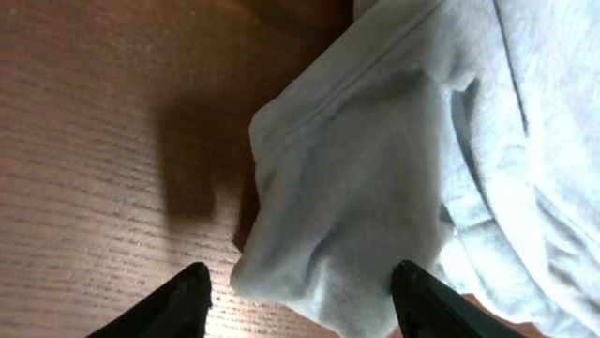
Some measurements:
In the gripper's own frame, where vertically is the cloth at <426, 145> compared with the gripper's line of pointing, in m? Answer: 0.033m up.
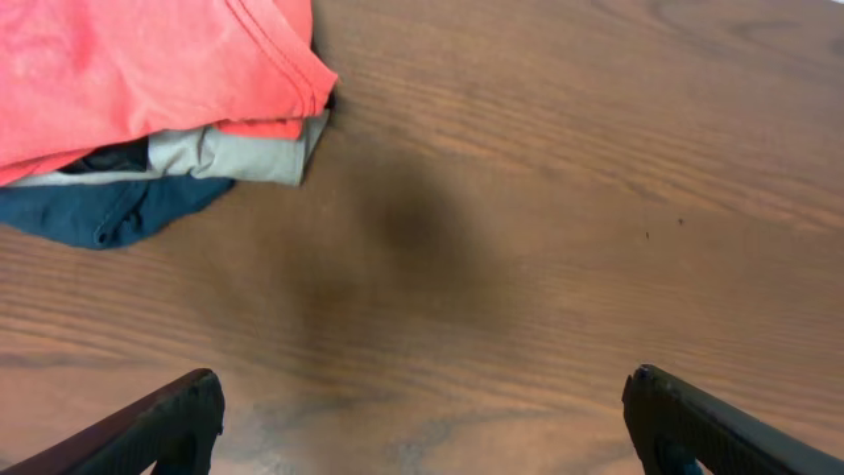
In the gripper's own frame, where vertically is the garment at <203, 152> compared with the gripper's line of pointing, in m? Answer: 0.004m up.
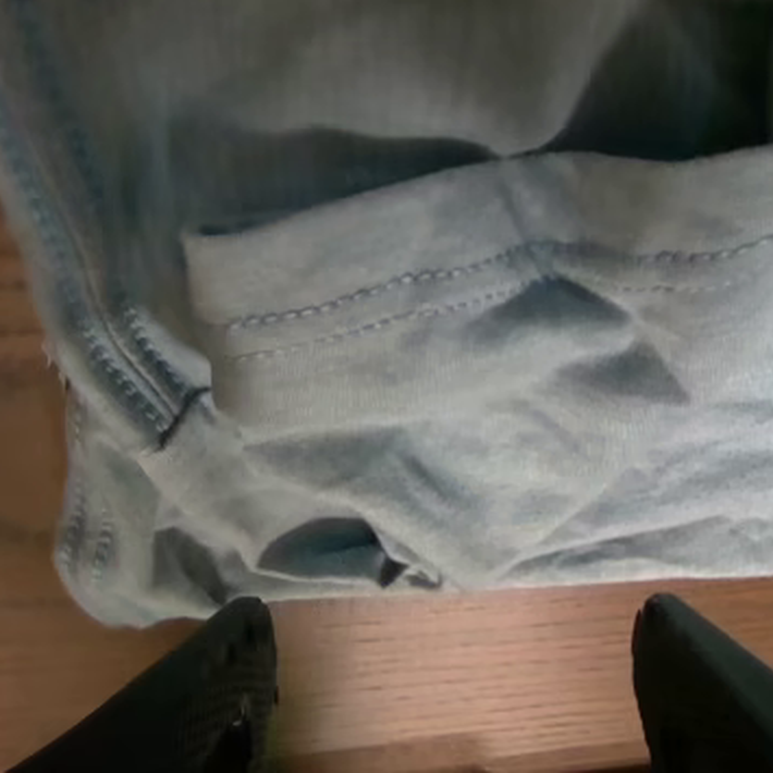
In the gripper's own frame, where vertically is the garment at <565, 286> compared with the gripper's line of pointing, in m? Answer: 0.027m up.
